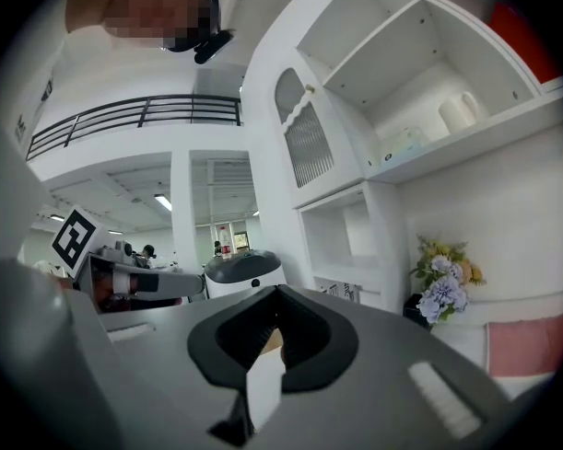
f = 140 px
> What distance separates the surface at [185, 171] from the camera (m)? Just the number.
1.41
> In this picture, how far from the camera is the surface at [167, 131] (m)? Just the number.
1.31
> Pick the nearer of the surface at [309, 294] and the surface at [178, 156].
surface at [309, 294]
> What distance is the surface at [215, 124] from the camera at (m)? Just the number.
1.58
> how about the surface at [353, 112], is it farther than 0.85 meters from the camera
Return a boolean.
false
